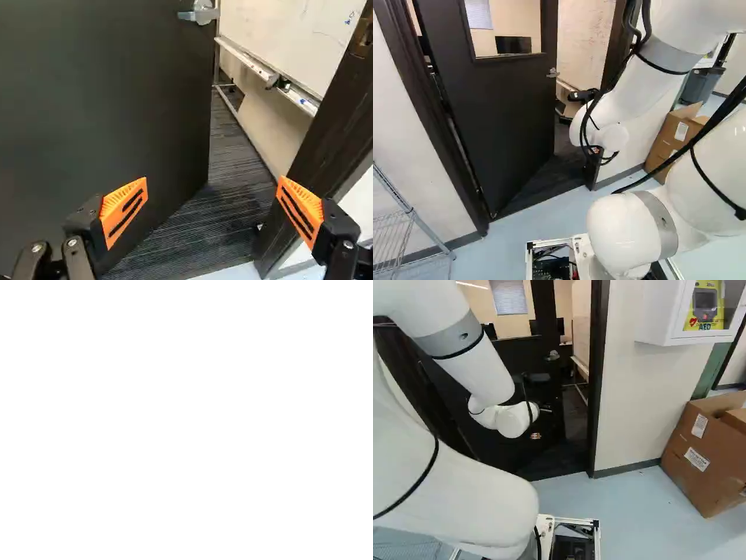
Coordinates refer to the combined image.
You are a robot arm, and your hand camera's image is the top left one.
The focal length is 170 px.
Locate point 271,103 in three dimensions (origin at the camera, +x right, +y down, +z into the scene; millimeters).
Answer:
(643, -283, 1247)

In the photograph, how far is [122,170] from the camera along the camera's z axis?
68.8cm

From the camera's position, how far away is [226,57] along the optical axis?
2516 mm

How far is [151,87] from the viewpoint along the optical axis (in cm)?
60.1

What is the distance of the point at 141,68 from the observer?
0.548 metres

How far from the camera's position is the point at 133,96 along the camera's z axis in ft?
1.884

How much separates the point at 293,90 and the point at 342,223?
2.976 ft

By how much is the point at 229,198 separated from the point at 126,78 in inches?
37.54

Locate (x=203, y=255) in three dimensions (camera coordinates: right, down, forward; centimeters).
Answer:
(9.1, 60.9, 91.0)

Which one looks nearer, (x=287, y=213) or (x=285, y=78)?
(x=287, y=213)

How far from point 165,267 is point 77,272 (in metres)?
0.977

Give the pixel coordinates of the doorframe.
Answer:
(341, 133)

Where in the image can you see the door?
(107, 82)

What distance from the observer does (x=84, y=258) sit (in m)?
0.102

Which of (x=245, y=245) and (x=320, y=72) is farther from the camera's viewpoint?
(x=245, y=245)

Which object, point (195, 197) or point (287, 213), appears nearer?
point (287, 213)

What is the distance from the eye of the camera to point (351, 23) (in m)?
0.507

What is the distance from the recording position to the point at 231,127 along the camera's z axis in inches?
67.86

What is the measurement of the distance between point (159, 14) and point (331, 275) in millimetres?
617
